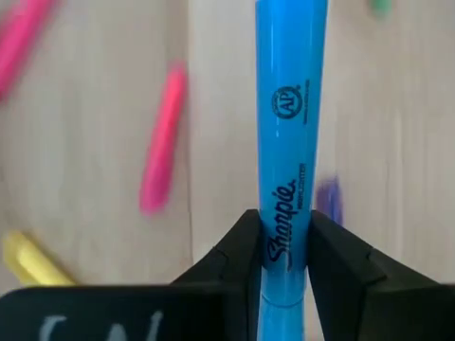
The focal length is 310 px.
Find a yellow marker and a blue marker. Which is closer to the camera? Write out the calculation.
Yellow marker: at (32, 262), depth ≈ 17.1 cm
Blue marker: at (289, 123), depth ≈ 7.8 cm
Comparison: 7.8 < 17.1
Answer: blue marker
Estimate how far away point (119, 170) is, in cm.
18.3
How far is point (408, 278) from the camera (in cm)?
6.0
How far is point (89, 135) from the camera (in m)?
0.18
